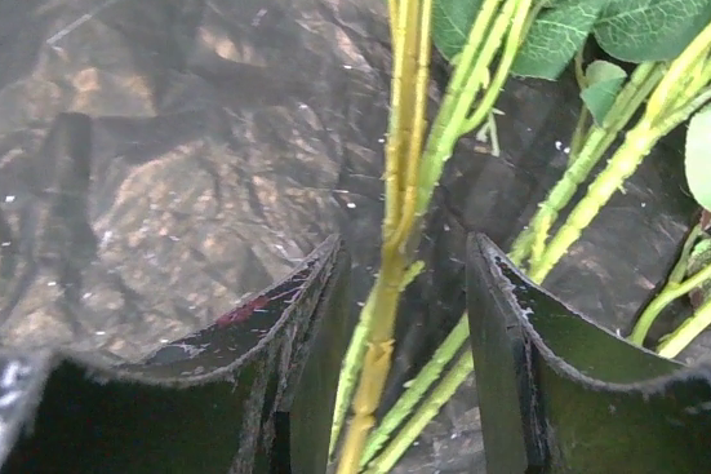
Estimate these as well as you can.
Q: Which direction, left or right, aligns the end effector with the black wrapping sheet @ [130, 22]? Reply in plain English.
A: With respect to the fingers, the black wrapping sheet @ [130, 22] is located on the left.
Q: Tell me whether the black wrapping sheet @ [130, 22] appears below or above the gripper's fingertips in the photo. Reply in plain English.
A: In the photo, the black wrapping sheet @ [130, 22] is above the gripper's fingertips.
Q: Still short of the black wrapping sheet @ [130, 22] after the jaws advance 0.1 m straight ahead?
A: No.
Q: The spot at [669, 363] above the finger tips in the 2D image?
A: No.
